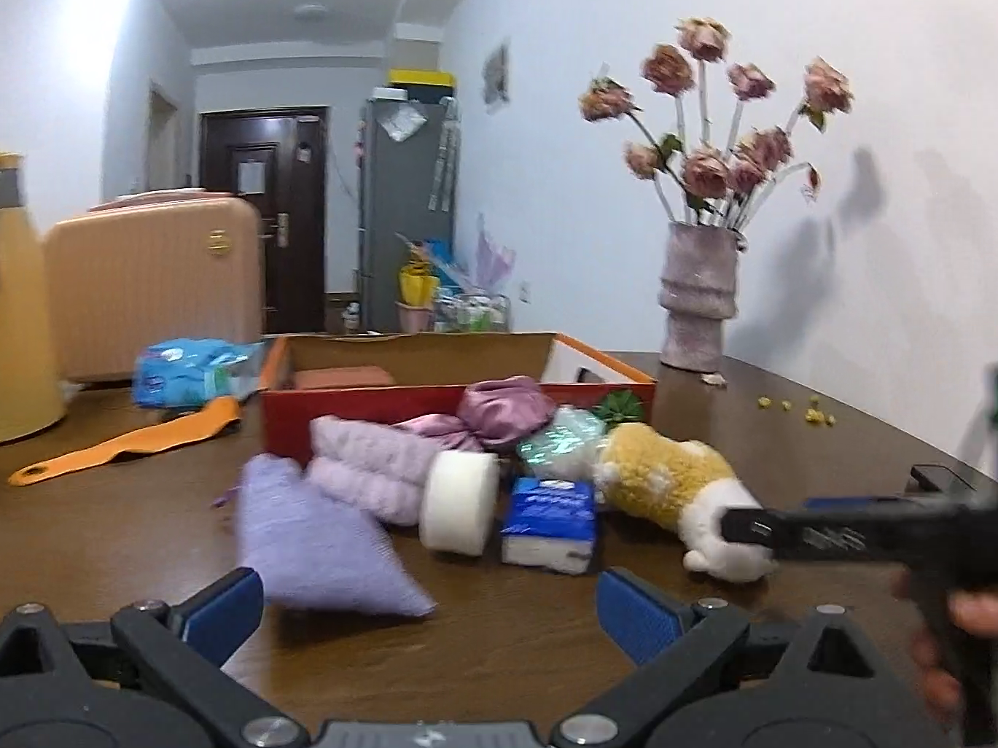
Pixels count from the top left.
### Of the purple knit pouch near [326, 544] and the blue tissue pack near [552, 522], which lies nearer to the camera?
the purple knit pouch

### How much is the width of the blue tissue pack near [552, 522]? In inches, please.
approximately 2.1 in

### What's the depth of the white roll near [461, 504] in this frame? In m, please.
approximately 0.295 m

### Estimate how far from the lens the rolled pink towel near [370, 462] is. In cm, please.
approximately 34.4 cm

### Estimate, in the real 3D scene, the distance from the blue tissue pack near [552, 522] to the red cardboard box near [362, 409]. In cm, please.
approximately 16.4 cm

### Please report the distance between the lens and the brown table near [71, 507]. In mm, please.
approximately 344 mm

